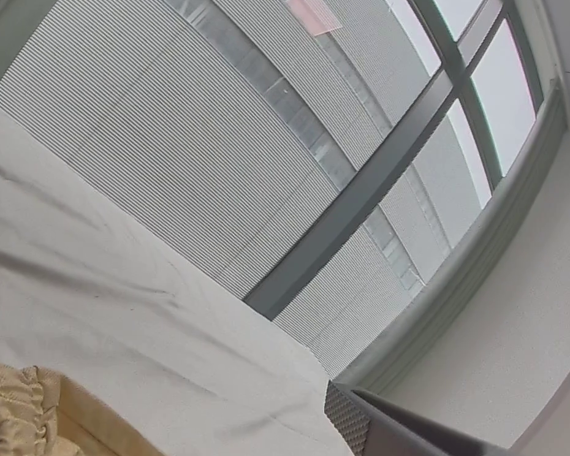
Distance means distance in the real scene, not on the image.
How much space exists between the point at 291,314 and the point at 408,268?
28.51 inches

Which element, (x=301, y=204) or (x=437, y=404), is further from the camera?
(x=437, y=404)

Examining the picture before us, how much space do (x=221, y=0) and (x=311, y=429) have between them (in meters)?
1.318

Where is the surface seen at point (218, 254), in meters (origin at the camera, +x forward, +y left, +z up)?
(1.296, 0.269, -0.110)

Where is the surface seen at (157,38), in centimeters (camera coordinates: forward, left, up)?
(91.2, 38.6, 65.1)

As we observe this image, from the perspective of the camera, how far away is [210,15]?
981mm

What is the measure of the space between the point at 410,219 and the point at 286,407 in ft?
4.129

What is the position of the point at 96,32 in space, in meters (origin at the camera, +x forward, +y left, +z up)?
(0.799, 0.558, 0.655)

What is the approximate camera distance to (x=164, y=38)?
0.925m

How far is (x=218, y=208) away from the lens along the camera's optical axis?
1.230 m

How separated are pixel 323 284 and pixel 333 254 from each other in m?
0.150

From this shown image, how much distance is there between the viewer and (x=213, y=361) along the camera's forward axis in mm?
522

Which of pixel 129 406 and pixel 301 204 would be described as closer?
pixel 129 406

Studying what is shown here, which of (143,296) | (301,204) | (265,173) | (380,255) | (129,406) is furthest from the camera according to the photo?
(380,255)

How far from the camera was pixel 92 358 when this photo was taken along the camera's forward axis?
0.878 ft

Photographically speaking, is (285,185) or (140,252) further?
(285,185)

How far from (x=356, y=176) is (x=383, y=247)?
1.219ft

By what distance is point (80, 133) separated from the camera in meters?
0.868

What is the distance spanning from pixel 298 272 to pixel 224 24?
3.370 ft

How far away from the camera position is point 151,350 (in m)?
0.377

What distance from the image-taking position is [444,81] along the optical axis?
1.559m

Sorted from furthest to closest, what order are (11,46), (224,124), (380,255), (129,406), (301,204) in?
(380,255)
(301,204)
(224,124)
(11,46)
(129,406)

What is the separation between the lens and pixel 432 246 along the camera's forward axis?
5.889ft
